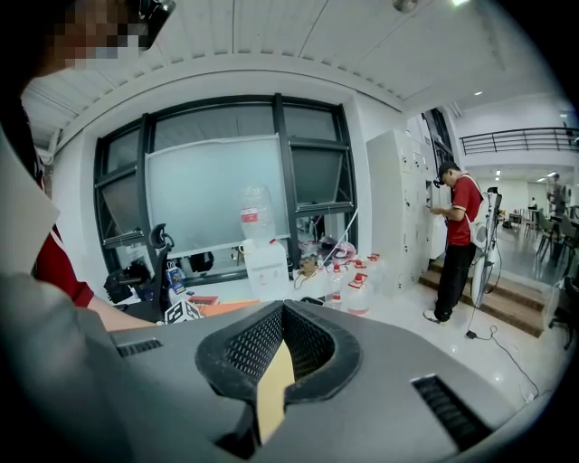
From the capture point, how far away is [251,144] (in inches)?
54.36

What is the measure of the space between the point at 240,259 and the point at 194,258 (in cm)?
65.0

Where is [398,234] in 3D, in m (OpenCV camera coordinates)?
(1.146, 0.024, 1.189)

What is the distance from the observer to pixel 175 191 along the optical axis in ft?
4.034

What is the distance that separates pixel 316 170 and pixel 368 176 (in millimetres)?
671

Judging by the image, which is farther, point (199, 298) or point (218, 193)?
point (218, 193)

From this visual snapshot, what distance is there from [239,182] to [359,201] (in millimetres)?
1509

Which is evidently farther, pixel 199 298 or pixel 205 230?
pixel 205 230

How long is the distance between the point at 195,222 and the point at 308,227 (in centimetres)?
157.8

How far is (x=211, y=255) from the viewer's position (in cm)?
201.4

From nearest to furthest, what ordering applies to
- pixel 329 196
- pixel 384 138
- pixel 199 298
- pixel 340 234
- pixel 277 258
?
pixel 199 298
pixel 277 258
pixel 384 138
pixel 329 196
pixel 340 234

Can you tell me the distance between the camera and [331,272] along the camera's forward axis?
52.51 inches

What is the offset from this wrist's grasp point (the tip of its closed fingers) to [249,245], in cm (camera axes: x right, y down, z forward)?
(-26.2, 4.0, 83.2)

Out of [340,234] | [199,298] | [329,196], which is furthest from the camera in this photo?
[340,234]

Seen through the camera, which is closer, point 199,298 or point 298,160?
point 199,298

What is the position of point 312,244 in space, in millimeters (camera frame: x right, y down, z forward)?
(409, 201, 2207)

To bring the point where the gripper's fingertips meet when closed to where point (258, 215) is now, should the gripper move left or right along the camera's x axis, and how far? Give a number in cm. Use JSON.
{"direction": "left", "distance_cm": 19.8}

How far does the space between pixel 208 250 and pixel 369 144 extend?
224.6cm

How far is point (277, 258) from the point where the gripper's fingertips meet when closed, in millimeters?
899

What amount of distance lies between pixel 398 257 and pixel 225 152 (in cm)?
219.5

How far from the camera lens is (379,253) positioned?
1460 millimetres

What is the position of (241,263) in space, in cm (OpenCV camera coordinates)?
(-63.5, 42.9, 179.7)

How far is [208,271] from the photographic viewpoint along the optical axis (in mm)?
1666

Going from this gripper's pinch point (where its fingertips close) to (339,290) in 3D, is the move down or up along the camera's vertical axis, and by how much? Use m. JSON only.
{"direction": "down", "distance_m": 0.545}

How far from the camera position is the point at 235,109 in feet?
4.331

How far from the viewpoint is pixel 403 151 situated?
3.325ft

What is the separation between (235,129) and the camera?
1377mm
